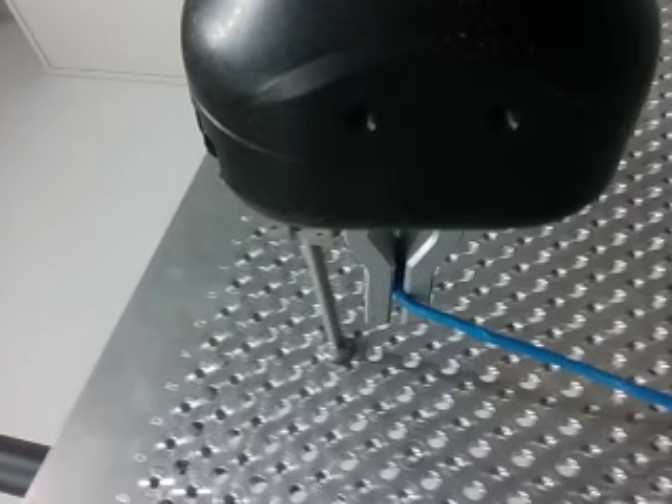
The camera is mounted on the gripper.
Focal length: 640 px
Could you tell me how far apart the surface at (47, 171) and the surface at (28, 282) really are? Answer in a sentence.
It's about 1.0 ft.
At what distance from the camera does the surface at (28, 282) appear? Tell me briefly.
Roughly 4.5 ft from the viewpoint.
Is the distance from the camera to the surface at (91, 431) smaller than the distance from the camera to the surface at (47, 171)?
Yes
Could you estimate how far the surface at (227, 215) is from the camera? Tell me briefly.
Roughly 1.4 ft.
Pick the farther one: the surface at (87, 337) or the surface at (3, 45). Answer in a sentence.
It's the surface at (3, 45).
